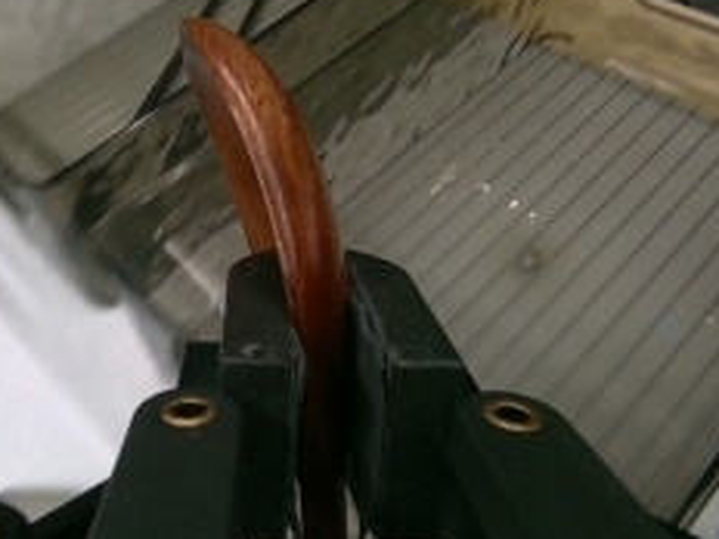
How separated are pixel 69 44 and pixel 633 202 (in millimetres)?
283

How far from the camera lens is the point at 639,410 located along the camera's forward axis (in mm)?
238

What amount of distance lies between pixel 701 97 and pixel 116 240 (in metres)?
0.259

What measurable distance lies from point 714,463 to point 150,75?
29.0cm

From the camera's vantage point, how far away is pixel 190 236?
0.718 ft

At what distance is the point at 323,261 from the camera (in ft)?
0.277

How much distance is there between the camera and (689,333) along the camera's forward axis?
0.254 m

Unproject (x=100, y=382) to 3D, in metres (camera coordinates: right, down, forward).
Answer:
(-0.097, 0.042, 0.240)

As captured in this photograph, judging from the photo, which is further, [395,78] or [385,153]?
[385,153]

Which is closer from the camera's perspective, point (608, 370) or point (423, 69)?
point (608, 370)

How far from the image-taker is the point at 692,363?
0.247 meters

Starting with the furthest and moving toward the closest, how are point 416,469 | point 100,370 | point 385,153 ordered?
point 385,153
point 100,370
point 416,469

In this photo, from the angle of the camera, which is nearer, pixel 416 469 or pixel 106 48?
pixel 416 469

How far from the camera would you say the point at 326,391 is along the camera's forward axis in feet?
0.283

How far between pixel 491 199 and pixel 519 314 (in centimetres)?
5.5

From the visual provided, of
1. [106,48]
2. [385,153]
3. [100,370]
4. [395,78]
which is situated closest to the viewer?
[100,370]

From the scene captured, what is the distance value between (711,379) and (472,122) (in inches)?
5.51

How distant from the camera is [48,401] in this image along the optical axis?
236 mm

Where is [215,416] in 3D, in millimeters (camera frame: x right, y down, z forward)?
(-14, 14, 64)

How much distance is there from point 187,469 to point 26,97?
0.335 m

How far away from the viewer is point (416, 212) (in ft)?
0.933

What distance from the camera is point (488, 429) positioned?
68 mm

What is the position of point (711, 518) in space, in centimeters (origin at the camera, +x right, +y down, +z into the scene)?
(10.0, 7.2, 21.7)
